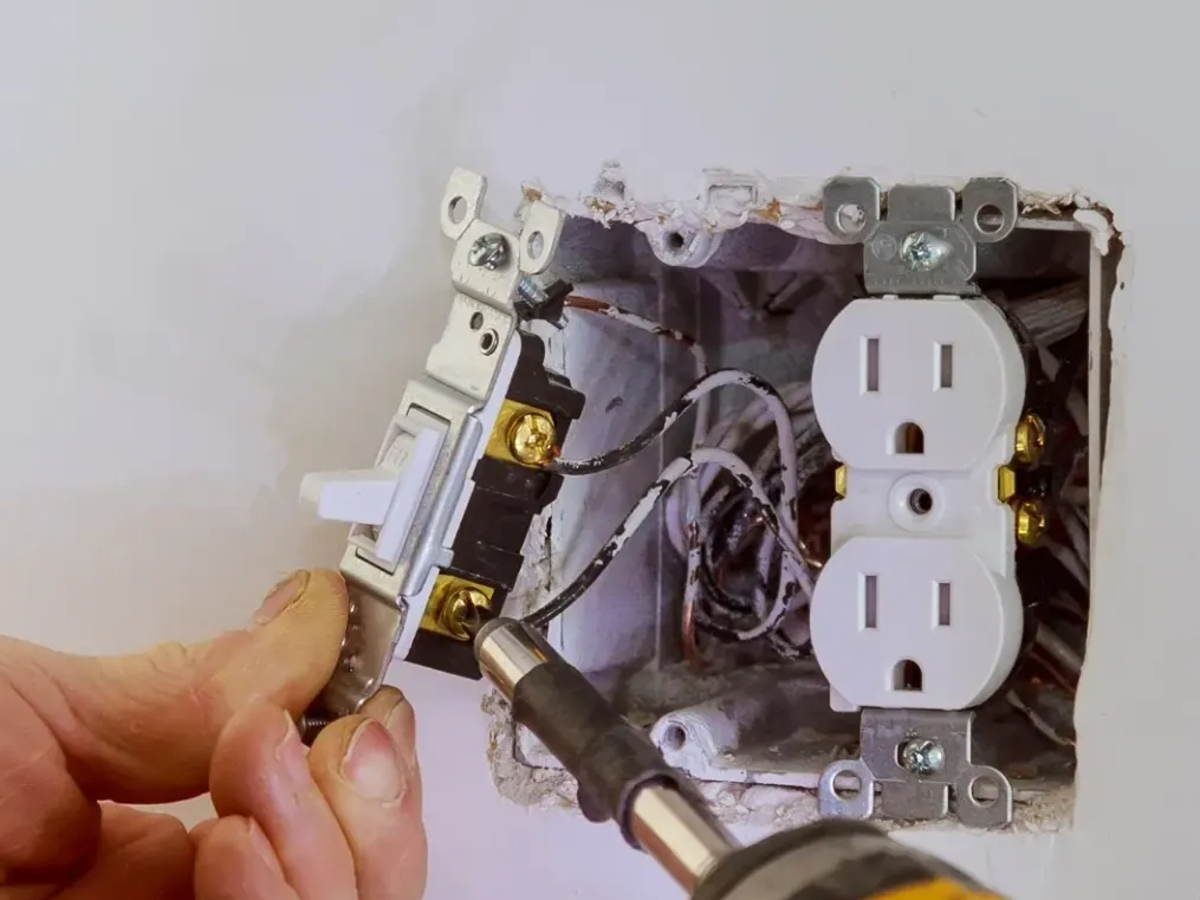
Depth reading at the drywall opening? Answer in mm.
538 mm
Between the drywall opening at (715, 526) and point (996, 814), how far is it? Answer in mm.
83 mm
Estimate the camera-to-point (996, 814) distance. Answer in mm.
499 mm
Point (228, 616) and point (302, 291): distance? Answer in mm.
65 mm
